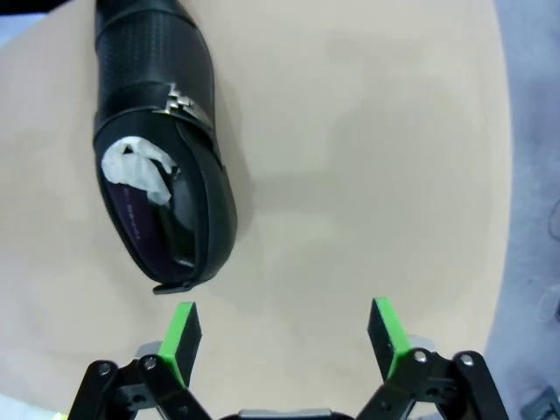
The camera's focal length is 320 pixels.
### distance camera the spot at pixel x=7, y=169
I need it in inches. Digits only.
10.9

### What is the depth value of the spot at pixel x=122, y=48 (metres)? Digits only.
0.188

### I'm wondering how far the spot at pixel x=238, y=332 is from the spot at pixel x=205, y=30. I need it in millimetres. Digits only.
300

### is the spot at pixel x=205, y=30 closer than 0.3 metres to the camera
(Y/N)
Y.

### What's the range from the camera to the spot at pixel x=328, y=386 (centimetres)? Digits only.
35.3

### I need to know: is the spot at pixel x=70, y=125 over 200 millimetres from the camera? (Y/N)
Y.

